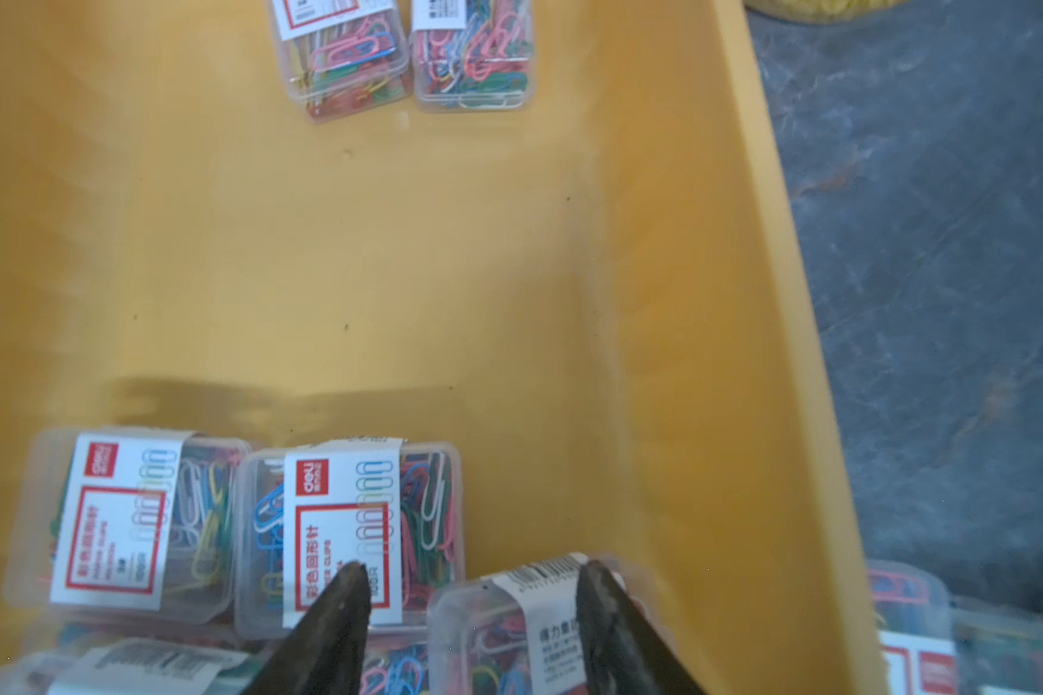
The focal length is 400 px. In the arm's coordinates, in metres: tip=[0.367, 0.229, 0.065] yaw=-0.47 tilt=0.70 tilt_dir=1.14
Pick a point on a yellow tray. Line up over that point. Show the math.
Yellow tray: pixel (526, 285)
Going straight down, the gripper lands at: (478, 539)
Error right in the image ≈ 0.019 m
Error up in the image ≈ 0.091 m
Image right, in the arm's axes = (cos(yaw), sin(yaw)) = (cos(-0.47), sin(-0.47)) = (0.892, -0.453)
Image up, in the arm's axes = (-sin(yaw), cos(yaw)) = (0.453, 0.892)
Move = error right × image right + error up × image up = 0.019 × (0.892, -0.453) + 0.091 × (0.453, 0.892) = (0.058, 0.073) m
Target = tip + move = (0.367, 0.229) + (0.058, 0.073) = (0.425, 0.302) m
Length of the move = √(0.058² + 0.073²) = 0.093 m
Already lined up (within 0.02 m)? 0.093 ≥ 0.02, so no
